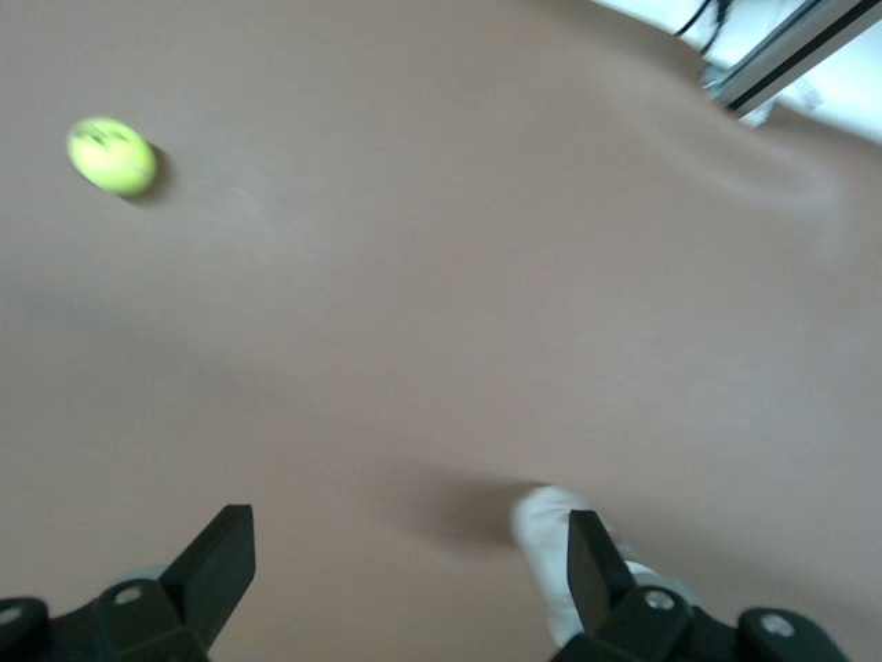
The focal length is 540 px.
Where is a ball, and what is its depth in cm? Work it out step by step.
Pixel: (108, 152)
Edge pixels: (92, 181), (131, 129)
Span in the image = √((131 - 92)² + (181 - 129)²) = 65 px
True span ≈ 6.5 cm
Depth = focal length · true span / span in the image = 540 · 6.5 / 65 = 54.0 cm
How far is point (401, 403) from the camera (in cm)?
58.5
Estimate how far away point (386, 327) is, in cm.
58.4
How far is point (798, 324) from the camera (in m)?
0.589
